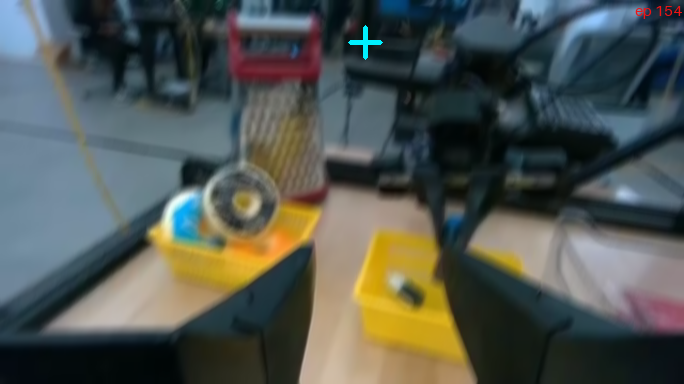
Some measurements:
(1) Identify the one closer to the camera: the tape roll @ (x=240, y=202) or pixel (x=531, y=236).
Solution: the tape roll @ (x=240, y=202)
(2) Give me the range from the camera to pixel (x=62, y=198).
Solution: approx. 6.8 ft
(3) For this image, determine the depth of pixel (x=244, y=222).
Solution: approx. 1.2 ft
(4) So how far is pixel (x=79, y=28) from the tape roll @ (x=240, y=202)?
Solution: approx. 15.8 ft
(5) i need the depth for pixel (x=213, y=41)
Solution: approx. 14.0 ft
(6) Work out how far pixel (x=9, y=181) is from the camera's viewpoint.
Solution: approx. 7.3 ft
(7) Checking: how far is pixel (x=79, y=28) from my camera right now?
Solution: approx. 12.4 ft
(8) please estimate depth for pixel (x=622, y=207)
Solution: approx. 1.9 ft
